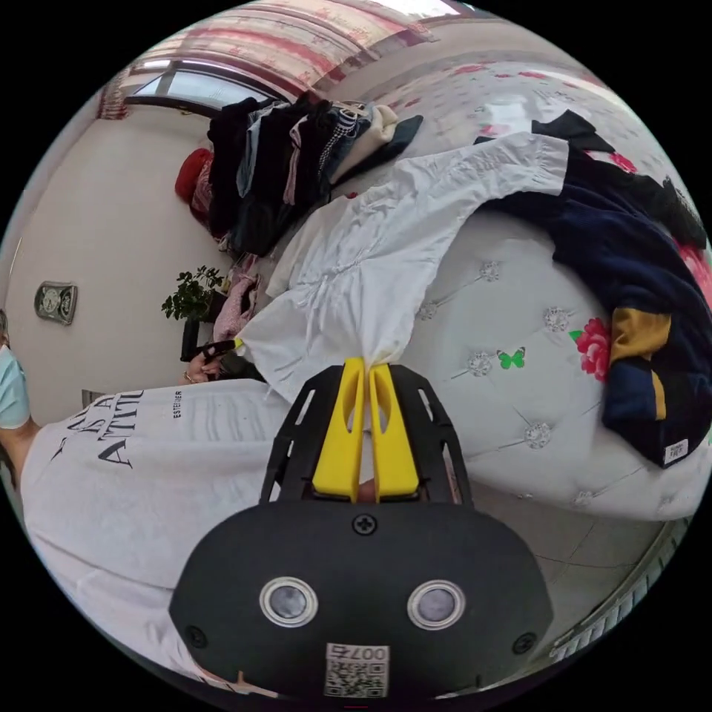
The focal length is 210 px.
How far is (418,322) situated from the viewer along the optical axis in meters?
0.377

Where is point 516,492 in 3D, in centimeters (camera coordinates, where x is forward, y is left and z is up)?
(22.0, -24.3, -19.5)

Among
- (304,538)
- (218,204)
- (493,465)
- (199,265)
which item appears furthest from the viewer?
(199,265)

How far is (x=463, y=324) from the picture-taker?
0.321 meters

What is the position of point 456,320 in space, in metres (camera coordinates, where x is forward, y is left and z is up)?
(0.330, -0.174, 0.072)

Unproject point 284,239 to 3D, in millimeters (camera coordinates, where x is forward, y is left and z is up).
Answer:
(970, 382, 658)

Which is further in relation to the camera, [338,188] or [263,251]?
[263,251]

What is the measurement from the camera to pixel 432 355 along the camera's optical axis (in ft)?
1.151

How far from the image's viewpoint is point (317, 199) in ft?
2.503

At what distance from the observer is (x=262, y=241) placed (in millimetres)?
1008

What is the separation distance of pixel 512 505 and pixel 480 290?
1.169 feet

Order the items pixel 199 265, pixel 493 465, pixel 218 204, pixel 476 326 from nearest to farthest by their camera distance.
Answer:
1. pixel 493 465
2. pixel 476 326
3. pixel 218 204
4. pixel 199 265

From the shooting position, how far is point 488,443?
0.263 meters

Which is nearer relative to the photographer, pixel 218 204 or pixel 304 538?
pixel 304 538

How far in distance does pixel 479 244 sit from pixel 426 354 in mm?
234

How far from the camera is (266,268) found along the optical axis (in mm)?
1048

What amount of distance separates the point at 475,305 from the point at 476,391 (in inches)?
5.59

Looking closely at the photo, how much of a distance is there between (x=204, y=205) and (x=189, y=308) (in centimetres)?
112.1

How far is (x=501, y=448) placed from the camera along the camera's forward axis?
0.248 m

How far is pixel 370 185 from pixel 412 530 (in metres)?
0.845

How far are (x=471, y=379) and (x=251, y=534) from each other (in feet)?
1.099

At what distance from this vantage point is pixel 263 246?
3.458 ft
